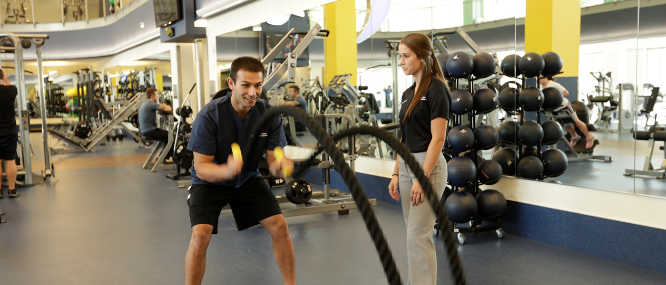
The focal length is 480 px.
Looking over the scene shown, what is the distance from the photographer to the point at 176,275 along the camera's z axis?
3.23m

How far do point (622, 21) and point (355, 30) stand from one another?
3113mm

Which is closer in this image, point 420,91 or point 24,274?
point 420,91

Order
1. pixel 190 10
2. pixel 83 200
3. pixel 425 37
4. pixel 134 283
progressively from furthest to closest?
pixel 190 10
pixel 83 200
pixel 134 283
pixel 425 37

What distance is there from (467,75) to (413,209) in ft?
6.00

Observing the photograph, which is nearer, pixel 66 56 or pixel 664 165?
pixel 664 165

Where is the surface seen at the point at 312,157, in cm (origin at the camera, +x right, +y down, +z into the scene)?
(-7, 5, 171)

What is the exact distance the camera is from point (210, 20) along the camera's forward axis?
9.30m

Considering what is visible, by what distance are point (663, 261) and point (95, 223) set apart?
188 inches

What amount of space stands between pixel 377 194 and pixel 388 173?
14.5 inches

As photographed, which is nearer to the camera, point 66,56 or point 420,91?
point 420,91

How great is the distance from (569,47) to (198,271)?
127 inches

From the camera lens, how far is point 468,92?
3.64 m

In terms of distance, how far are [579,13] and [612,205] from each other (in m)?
1.50

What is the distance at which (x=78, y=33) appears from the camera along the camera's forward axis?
16250 mm

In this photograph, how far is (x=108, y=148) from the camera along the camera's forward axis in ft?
42.0

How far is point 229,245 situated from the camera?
3.90 m

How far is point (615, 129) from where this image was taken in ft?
11.6

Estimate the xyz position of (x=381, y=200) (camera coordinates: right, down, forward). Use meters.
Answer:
(0.55, 0.66, 5.48)

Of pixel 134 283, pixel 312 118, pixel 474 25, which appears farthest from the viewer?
pixel 474 25

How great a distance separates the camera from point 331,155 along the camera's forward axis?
3.51 ft

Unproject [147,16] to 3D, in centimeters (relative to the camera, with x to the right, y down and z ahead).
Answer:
(-486, -329, 1255)

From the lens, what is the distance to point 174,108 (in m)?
12.3
